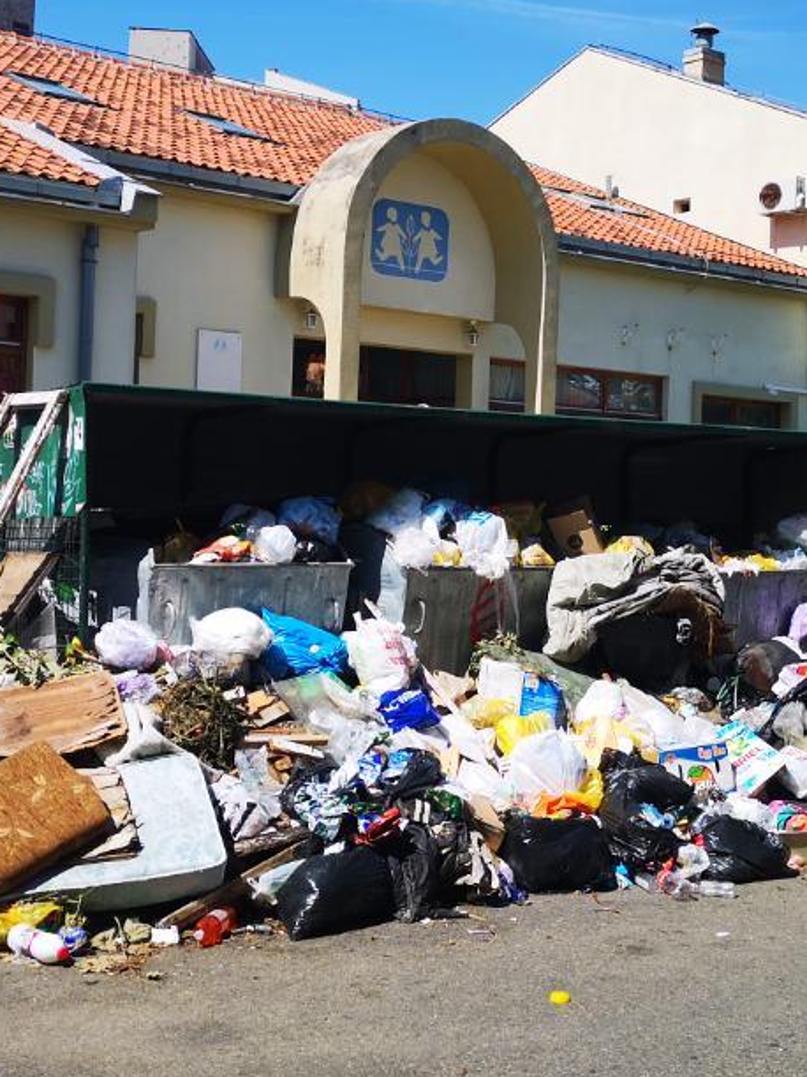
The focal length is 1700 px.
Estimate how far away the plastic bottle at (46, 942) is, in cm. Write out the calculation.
Opposite edges: (5, 941), (87, 943)
Physical span ~ 30.6 cm
Span in pixels = sqrt((87 - 5)**2 + (943 - 941)**2) = 82 px
Distance from the camera = focal length * physical span / span in pixels = 1700 * 30.6 / 82 = 634.4 cm
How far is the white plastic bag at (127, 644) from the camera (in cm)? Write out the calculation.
Opposite edges: (92, 643), (161, 644)
Physical span ~ 37.3 cm
Span in pixels = sqrt((161 - 92)**2 + (644 - 643)**2) = 69 px
Distance from the camera = focal length * physical span / span in pixels = 1700 * 37.3 / 69 = 919.0 cm
